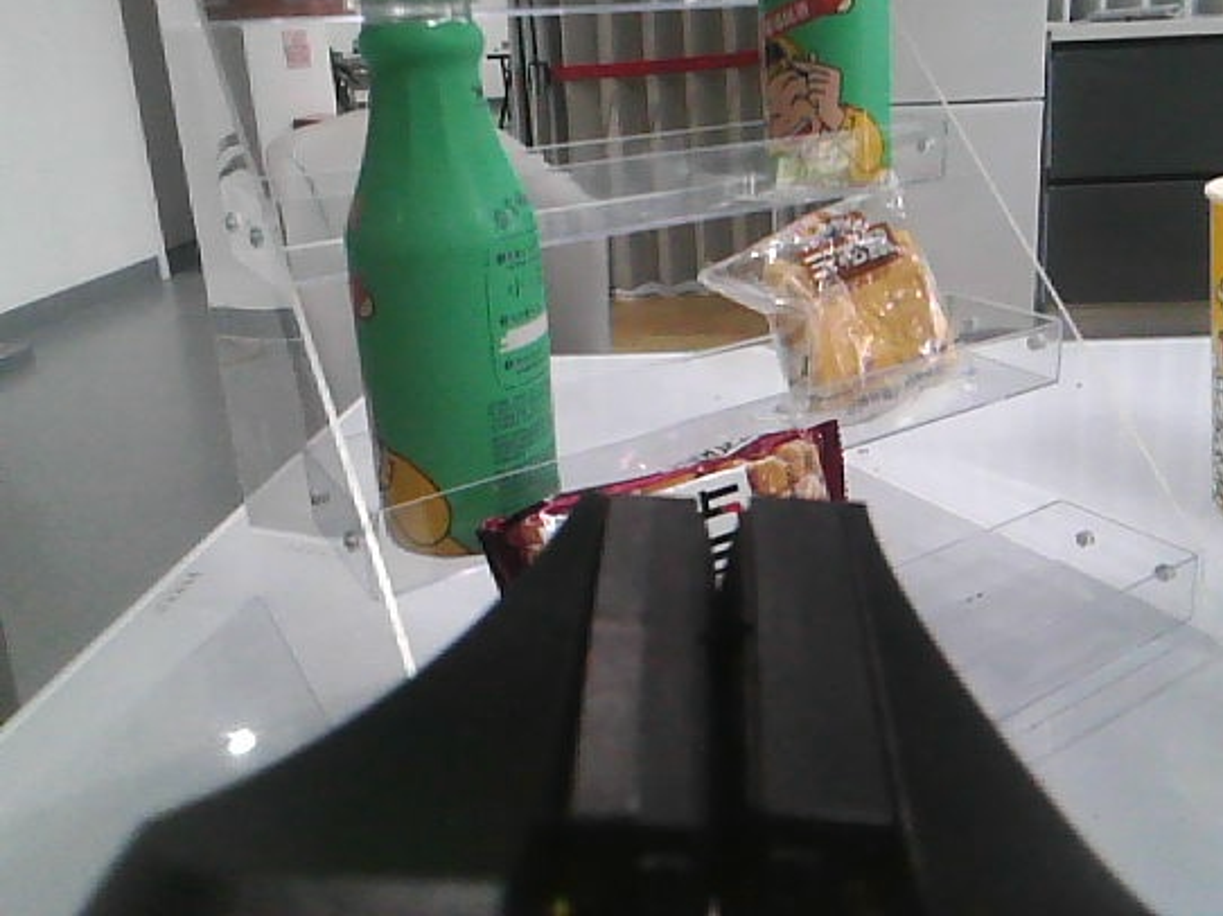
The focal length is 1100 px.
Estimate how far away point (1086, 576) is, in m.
0.560
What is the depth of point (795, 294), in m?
0.486
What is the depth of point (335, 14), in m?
0.474
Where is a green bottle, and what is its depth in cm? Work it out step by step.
Location: (443, 251)
Edge pixels: (349, 256), (537, 234)
Apparent size = sqrt((537 - 349)^2 + (256 - 234)^2) = 189 px
True size ≈ 6.3 cm
Distance = focal length * true size / apparent size = 1100 * 6.3 / 189 = 36.7 cm
